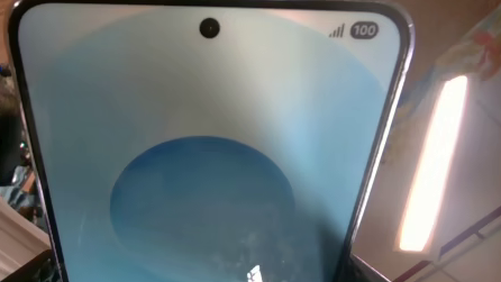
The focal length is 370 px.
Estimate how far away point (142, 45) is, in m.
0.063
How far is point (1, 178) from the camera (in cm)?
166.0
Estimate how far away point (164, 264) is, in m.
0.086
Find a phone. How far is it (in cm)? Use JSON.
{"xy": [208, 100], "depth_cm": 6.8}
